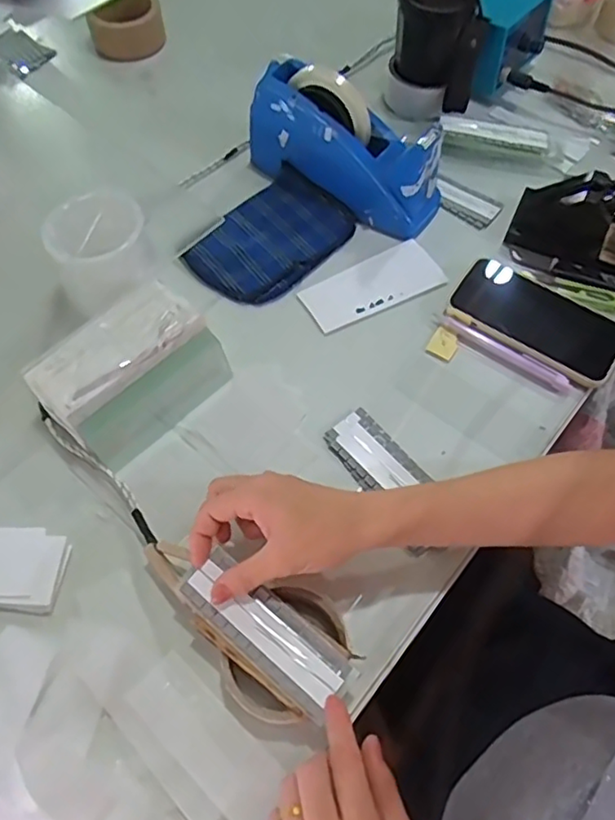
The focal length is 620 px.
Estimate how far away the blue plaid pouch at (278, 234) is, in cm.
63.7
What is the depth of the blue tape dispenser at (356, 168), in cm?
63.9
